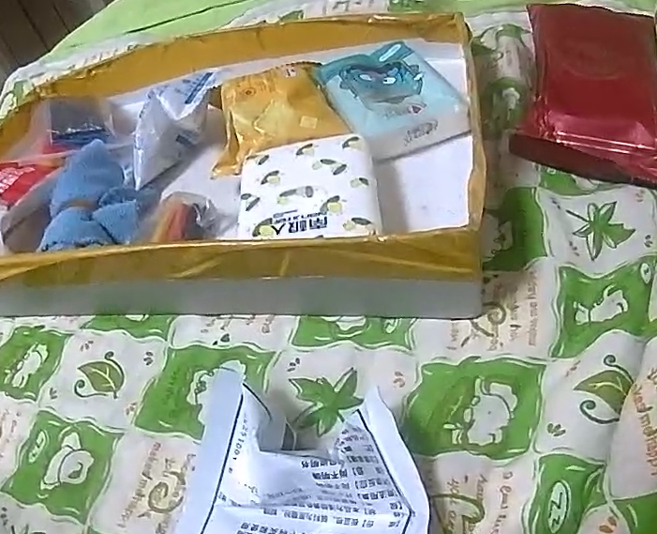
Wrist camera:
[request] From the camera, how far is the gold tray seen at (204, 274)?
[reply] 200 mm
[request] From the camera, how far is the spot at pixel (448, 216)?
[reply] 233 mm
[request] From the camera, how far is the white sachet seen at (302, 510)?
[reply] 159 mm
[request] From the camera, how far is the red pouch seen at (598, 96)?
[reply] 241 mm
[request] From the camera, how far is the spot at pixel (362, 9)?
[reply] 333 mm
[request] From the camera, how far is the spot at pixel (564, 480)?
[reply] 143 mm
